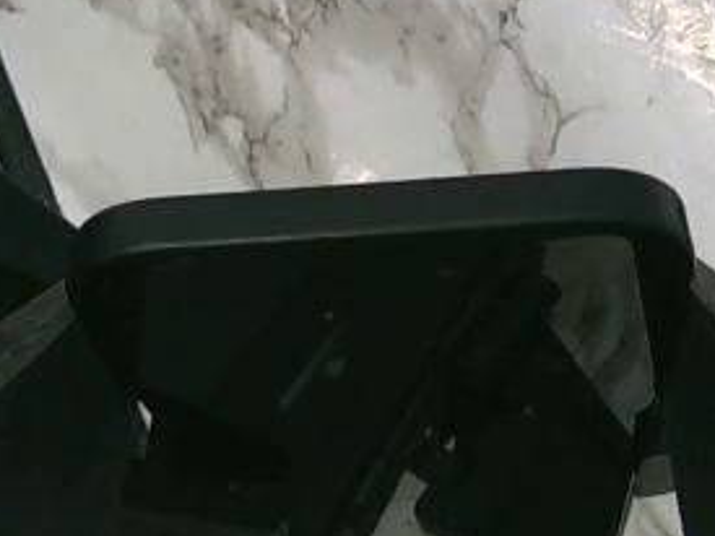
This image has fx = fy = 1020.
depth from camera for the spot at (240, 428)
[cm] 14.7 centimeters
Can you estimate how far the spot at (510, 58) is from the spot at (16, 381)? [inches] 12.1 inches
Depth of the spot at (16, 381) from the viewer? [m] 0.105 meters
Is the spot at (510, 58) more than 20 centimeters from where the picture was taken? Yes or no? Yes
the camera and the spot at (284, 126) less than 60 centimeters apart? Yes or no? Yes
